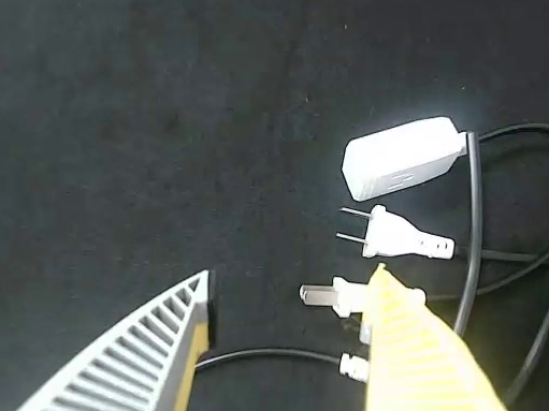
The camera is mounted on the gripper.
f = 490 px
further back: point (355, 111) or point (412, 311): point (355, 111)
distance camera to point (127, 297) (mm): 232
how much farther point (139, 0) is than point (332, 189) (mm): 43
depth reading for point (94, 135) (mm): 260
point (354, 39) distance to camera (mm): 273
